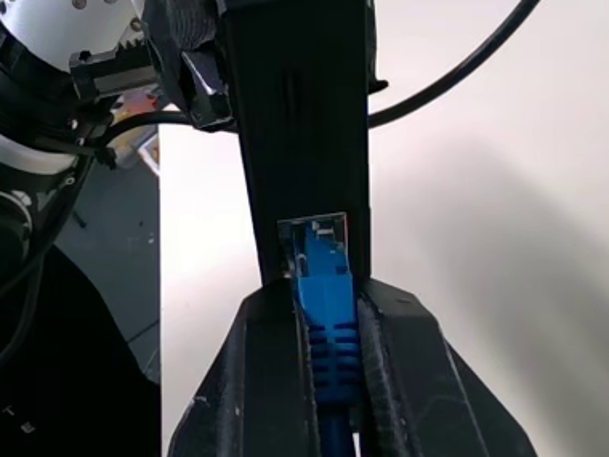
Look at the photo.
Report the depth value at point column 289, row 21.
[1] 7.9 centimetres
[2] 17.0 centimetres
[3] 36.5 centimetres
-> 1
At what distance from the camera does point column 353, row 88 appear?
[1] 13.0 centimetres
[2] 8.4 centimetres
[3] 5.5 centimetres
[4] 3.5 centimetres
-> 2
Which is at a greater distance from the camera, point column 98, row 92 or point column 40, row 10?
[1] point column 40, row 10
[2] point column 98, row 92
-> 1
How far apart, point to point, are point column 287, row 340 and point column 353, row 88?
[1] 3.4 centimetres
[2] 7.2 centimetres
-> 1
